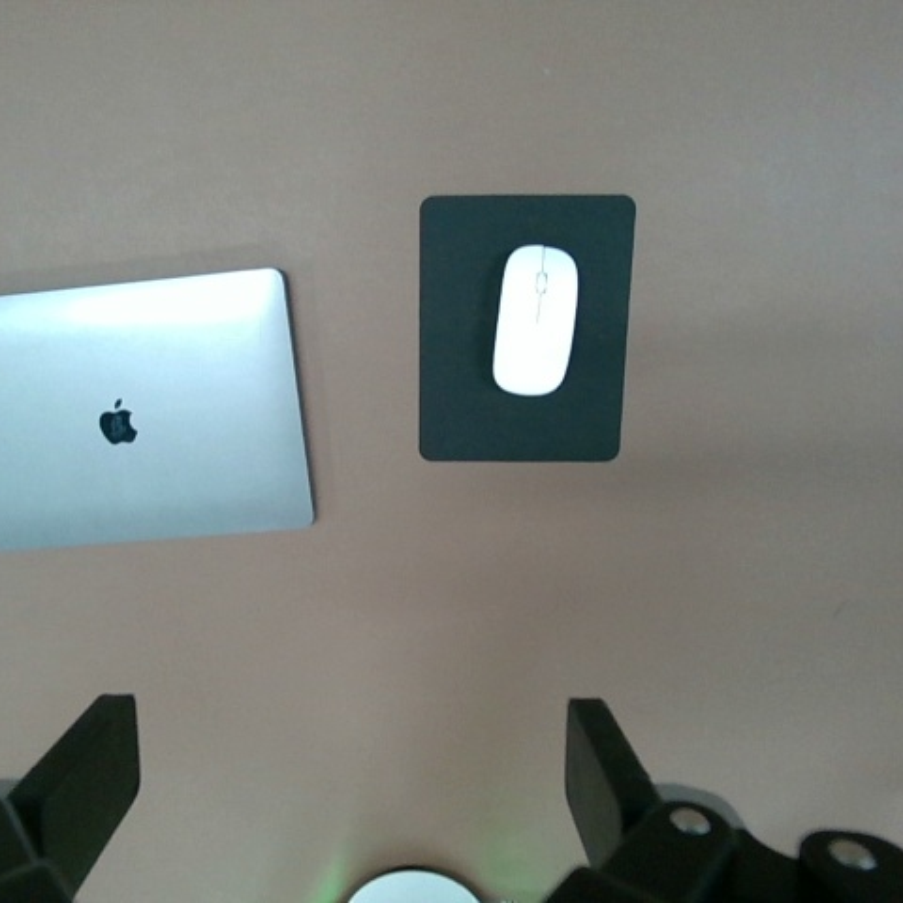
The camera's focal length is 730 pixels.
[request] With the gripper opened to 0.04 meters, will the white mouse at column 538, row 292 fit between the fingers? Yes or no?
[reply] no
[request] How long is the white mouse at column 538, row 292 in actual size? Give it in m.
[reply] I'd guess 0.113 meters.
